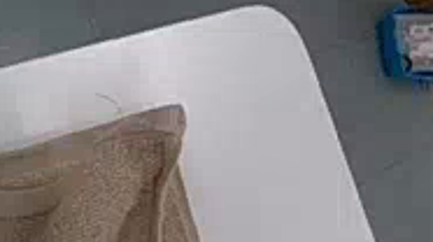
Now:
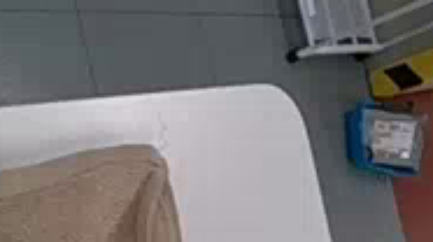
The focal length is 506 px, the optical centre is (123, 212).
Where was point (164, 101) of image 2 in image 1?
[142, 45]
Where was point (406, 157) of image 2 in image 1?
out of view
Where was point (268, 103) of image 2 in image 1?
[264, 27]
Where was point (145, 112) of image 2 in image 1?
[123, 61]
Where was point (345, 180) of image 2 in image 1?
[382, 96]
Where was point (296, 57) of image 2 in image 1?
out of view
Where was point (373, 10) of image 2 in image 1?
out of view
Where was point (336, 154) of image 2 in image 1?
[371, 70]
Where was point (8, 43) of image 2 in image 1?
[9, 10]
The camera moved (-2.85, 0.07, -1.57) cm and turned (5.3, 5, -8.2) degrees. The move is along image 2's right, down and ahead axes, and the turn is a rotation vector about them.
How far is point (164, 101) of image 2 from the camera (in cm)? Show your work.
Same point in image 1: (142, 45)
Lens distortion: small
Corrected for the turn = (142, 45) rotated by (-5.3, -5, 8.2) degrees = (118, 97)
Disparity in x = 118 - 164 = -46 px
Pixels from centre = 118 - 123 = -5 px
Depth = (focal length * move right - pixels from centre * move ahead) / disparity = (506 * (-2.85) - (-5) * (-1.57)) / (-46) = (-1442.1 - 7.85) / (-46) = -1449.95 / (-46) = 31.5 cm
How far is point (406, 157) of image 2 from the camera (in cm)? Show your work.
Same point in image 1: out of view, so can't triangulate
Depth ≈ 170.3 cm
